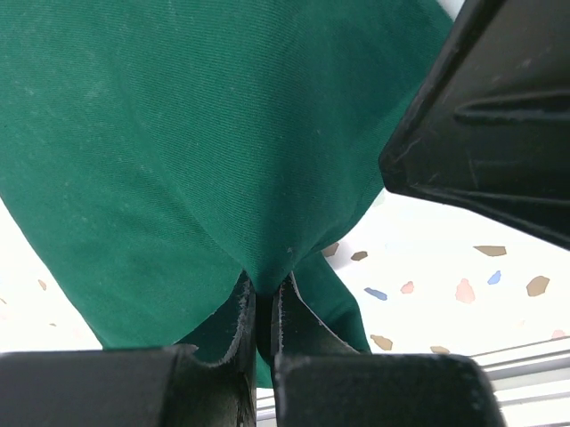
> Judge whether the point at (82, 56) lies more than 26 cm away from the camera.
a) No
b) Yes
a
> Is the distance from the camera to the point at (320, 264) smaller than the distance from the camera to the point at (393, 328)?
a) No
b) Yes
b
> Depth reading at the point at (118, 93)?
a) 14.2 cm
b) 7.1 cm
a
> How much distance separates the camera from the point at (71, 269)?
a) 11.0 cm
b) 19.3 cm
b
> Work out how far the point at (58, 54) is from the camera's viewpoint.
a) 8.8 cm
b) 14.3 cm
b
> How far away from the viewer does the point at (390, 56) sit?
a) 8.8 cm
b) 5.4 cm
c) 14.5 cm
c
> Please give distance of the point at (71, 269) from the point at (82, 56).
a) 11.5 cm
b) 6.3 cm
a
